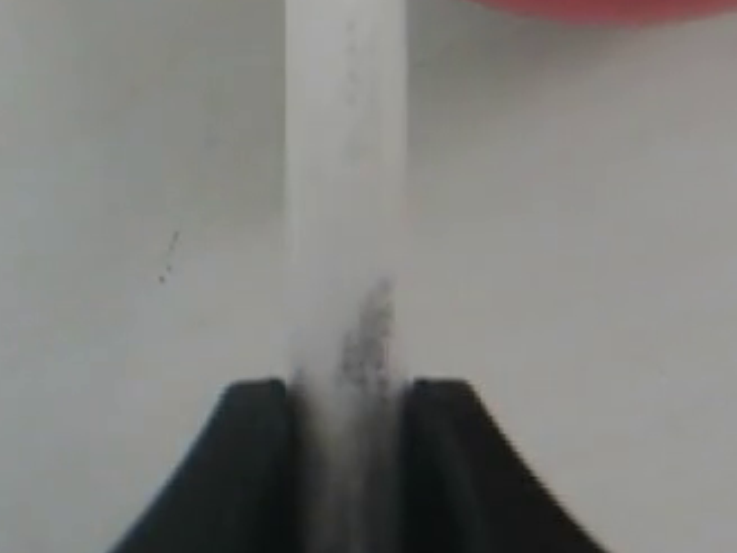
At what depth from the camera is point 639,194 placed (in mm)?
247

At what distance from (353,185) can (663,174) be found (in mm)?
151

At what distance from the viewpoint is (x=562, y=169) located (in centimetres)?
25.3

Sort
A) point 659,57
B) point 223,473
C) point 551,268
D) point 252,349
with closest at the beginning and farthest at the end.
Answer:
point 223,473
point 659,57
point 551,268
point 252,349

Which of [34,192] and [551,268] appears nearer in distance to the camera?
[551,268]

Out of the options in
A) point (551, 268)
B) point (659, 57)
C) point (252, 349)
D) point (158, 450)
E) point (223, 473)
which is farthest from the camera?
point (158, 450)

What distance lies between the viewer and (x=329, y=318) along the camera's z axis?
4.29 inches

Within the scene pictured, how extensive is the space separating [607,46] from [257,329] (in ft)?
0.401

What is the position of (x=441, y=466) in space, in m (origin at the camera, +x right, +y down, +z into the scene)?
(0.006, 0.016, 0.098)

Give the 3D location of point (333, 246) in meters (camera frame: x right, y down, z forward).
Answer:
(-0.003, -0.003, 0.109)

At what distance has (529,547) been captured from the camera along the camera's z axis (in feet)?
0.280

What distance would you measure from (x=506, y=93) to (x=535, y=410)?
0.076 m

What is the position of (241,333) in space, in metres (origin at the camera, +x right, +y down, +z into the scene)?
(-0.035, 0.016, 0.306)

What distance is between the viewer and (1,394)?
1.167 feet

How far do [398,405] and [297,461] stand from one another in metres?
0.011

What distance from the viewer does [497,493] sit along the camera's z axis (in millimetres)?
93

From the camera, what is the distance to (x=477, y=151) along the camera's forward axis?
0.261 metres

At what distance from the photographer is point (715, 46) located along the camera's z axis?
0.231 metres

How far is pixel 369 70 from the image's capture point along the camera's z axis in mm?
109

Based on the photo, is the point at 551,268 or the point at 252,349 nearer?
the point at 551,268

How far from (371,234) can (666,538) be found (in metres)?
0.181

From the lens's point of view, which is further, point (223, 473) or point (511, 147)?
point (511, 147)

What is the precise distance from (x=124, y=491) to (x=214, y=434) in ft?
0.820
